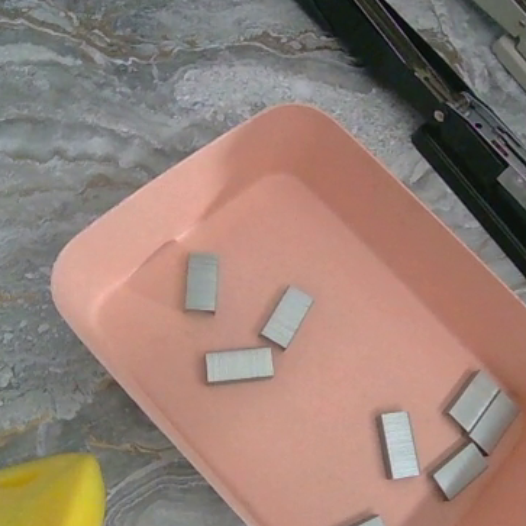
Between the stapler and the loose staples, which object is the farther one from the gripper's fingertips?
The stapler
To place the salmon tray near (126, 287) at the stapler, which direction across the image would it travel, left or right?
Right
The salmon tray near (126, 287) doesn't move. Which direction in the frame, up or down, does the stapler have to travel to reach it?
Down
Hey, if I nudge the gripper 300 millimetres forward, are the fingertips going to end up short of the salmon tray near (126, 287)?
No
